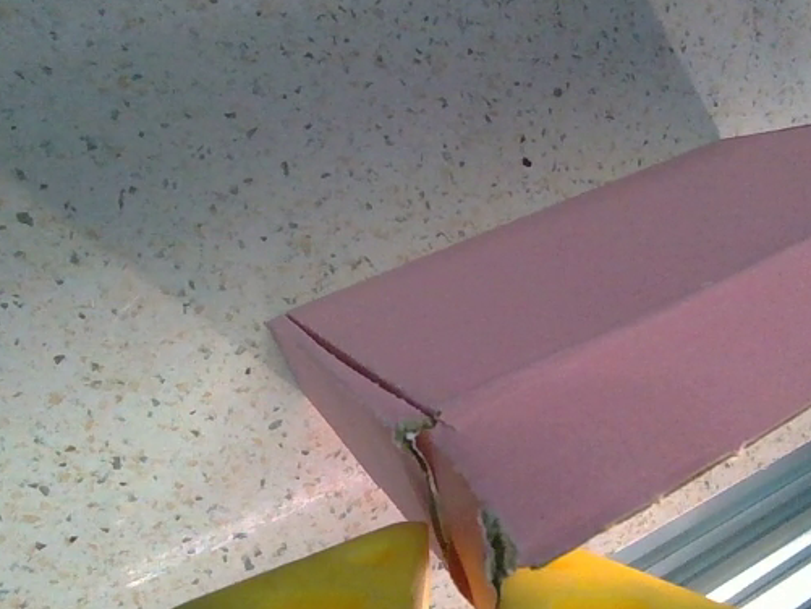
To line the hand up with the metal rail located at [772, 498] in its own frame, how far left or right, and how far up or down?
155 millimetres to the right, 141 millimetres down.
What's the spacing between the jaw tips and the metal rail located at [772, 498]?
270 millimetres.
